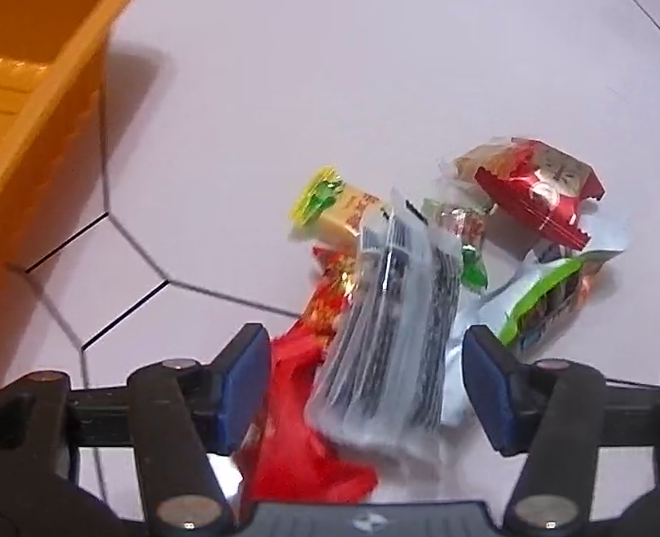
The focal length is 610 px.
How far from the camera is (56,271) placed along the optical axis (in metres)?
0.238

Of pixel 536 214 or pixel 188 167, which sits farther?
pixel 188 167

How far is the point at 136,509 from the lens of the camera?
0.639ft

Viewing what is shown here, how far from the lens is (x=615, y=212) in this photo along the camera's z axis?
0.900 ft

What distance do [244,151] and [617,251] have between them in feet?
0.560

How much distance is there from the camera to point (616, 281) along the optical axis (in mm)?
255

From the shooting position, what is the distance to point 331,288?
0.734ft

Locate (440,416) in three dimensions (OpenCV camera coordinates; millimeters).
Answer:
(37, 51, 202)

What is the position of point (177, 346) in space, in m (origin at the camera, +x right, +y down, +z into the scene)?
(-0.058, 0.031, 0.227)

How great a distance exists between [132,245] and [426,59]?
0.188m

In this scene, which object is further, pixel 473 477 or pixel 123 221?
pixel 123 221

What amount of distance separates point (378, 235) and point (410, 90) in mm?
126

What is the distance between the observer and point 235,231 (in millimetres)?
255

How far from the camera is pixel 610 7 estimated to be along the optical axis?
1.208ft

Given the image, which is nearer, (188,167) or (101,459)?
(101,459)

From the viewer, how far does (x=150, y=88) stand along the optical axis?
29.4 cm

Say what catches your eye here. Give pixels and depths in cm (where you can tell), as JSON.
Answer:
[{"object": "red packet", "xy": [303, 428], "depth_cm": 18.7}, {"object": "bench", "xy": [385, 31], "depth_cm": 33.1}, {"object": "clear packet", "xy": [395, 326]}]
